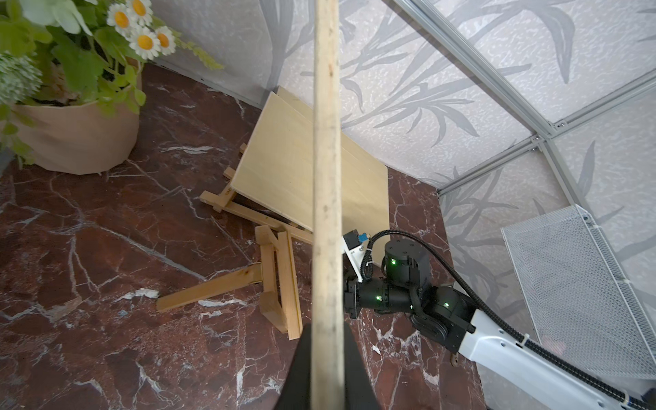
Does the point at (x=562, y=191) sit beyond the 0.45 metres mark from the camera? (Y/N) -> Y
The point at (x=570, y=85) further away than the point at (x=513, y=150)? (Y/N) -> N
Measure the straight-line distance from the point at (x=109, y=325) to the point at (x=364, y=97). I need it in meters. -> 0.701 metres
